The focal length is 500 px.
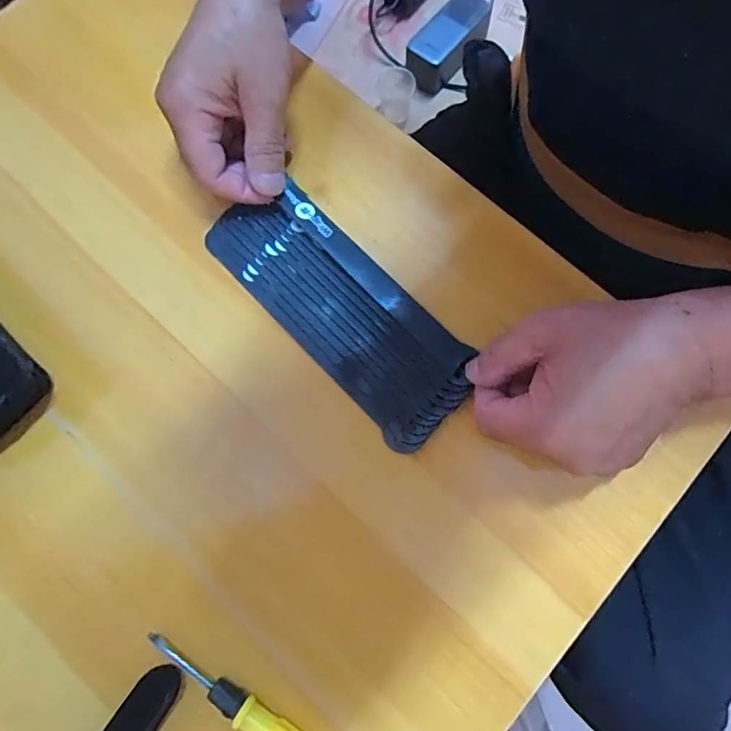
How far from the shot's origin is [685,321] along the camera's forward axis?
22.4 centimetres

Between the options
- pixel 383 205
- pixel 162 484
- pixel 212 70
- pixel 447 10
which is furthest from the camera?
pixel 447 10

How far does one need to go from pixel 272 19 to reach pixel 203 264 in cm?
15.6

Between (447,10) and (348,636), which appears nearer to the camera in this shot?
(348,636)

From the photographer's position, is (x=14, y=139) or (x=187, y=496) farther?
(x=14, y=139)

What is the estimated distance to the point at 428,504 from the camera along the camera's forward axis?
0.301 meters

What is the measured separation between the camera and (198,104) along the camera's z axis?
28.7 centimetres

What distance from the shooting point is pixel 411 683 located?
0.921 ft

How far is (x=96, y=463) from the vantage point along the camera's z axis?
323 mm

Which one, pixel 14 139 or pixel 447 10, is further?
pixel 447 10

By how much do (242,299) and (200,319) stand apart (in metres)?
0.030

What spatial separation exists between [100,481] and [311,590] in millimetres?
143

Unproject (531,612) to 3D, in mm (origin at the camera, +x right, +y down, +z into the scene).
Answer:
(95, 139, 282)

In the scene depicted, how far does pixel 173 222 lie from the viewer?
35.1 centimetres

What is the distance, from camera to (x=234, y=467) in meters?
0.311

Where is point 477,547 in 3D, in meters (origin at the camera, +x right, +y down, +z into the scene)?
(0.067, 0.106, 0.293)

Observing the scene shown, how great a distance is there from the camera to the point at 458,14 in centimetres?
61.0

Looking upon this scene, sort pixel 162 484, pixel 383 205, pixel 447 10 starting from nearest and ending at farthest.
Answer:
pixel 162 484 → pixel 383 205 → pixel 447 10

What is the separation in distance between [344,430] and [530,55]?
0.282m

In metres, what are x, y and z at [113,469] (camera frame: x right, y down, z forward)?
(-0.149, 0.061, 0.320)

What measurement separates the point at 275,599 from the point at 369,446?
0.321 ft

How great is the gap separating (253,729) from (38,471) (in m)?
0.193

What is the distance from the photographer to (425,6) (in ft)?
2.200
